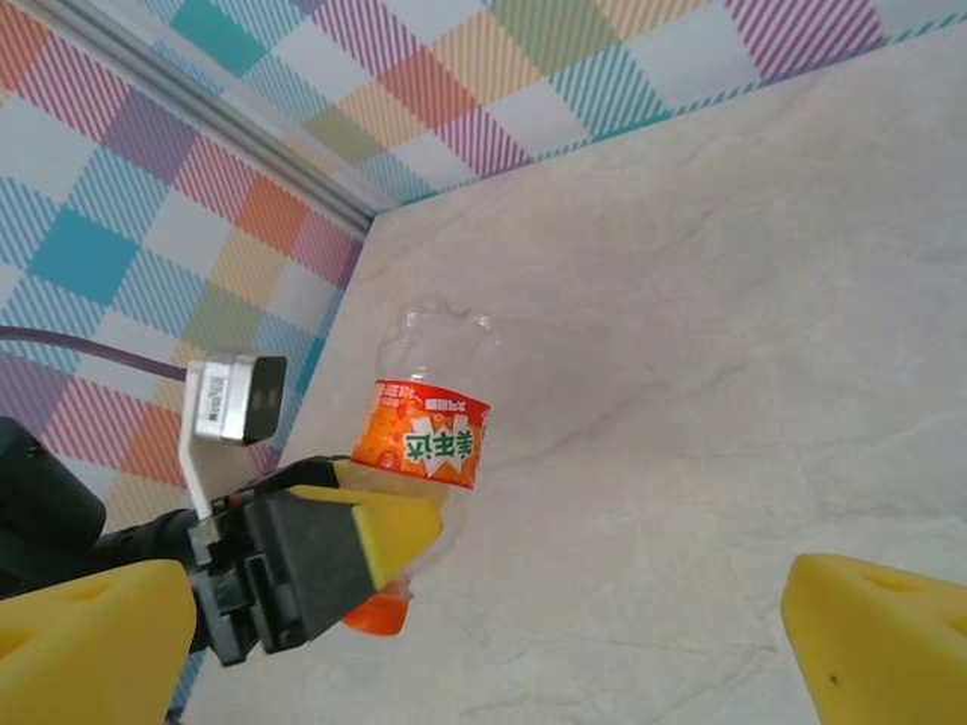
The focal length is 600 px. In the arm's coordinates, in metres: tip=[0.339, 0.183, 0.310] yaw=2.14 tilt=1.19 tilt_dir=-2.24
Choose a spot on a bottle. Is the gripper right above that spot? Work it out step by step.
Bottle: at (426, 431)
Where the gripper would land: (889, 712)
Error right in the picture: about -0.103 m
Error up in the picture: about 0.101 m
Picture right, in the arm's axes = (cos(yaw), sin(yaw)) = (cos(2.14), sin(2.14)) = (-0.539, 0.842)
Picture up, in the arm's axes = (-sin(yaw), cos(yaw)) = (-0.842, -0.539)
Move = error right * picture right + error up * picture up = -0.103 * (-0.539, 0.842) + 0.101 * (-0.842, -0.539) = (-0.030, -0.141) m
Target = tip + move = (0.339, 0.183) + (-0.030, -0.141) = (0.309, 0.042) m
Distance to move = sqrt((-0.030)^2 + (-0.141)^2) = 0.144 m
Lined up (within 0.02 m)? 0.144 >= 0.02, so no
